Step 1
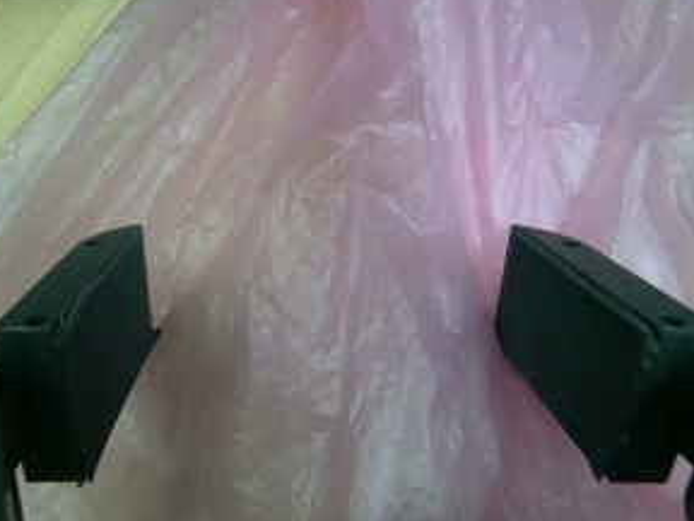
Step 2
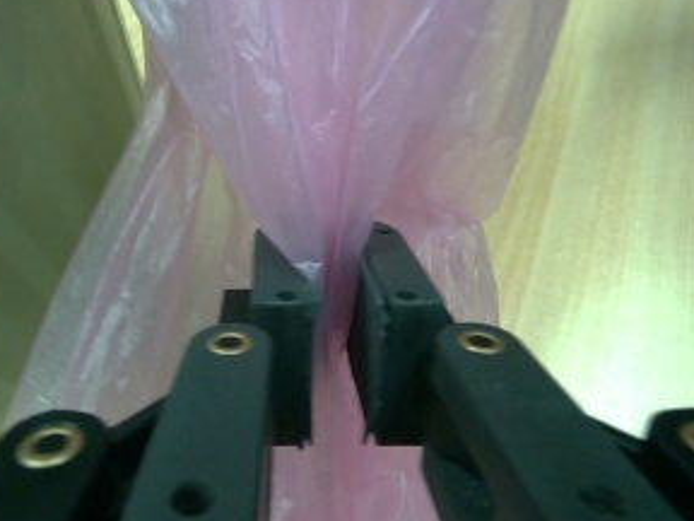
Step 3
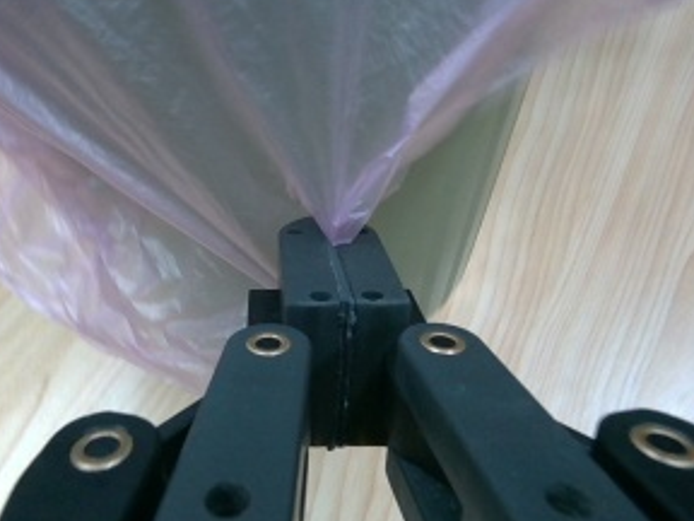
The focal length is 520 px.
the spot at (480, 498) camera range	5.5 cm
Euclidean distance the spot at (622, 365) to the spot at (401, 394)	17.0 cm
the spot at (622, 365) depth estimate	21.6 cm
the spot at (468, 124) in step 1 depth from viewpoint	12.3 cm
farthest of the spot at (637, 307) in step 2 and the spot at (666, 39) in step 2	the spot at (666, 39) in step 2
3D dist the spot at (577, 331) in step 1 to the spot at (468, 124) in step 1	5.7 cm
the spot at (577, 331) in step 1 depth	8.5 cm
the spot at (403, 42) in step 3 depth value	11.7 cm
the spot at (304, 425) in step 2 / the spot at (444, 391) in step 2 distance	2.5 cm
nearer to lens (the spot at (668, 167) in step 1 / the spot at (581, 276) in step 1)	the spot at (581, 276) in step 1
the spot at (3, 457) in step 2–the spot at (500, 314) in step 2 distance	17.9 cm
